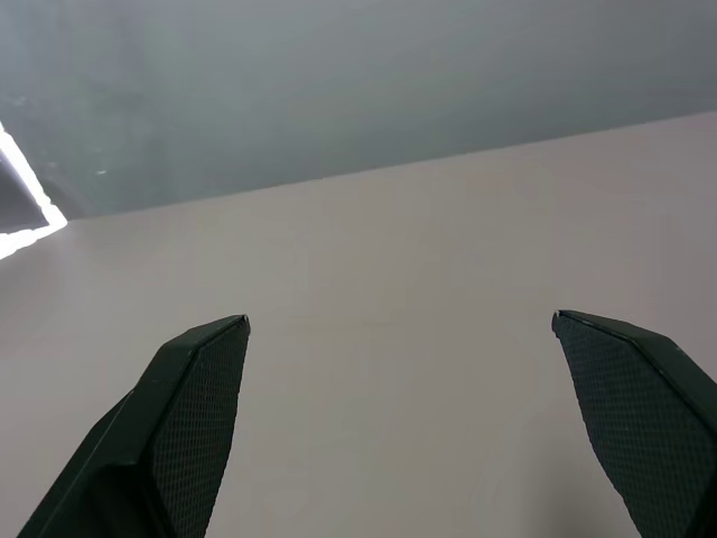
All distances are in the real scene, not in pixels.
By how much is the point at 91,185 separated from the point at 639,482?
3.235 ft

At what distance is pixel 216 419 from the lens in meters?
0.08

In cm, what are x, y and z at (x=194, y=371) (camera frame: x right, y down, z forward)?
(-2.6, 1.6, 7.2)

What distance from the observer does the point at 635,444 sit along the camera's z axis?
74mm

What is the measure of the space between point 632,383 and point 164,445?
0.07 metres

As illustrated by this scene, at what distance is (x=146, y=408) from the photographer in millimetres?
64

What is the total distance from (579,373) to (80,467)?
0.09 metres

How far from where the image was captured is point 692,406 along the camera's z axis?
0.204 feet

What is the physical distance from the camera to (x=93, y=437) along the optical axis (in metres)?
0.06

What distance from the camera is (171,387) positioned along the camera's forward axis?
6.7cm

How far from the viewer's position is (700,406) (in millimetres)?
62

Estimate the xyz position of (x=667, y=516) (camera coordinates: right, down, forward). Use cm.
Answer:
(4.7, 3.7, 6.7)

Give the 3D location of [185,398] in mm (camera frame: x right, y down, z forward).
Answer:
(-26, 20, 68)

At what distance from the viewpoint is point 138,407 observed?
0.06m

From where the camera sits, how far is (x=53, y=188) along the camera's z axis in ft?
2.84
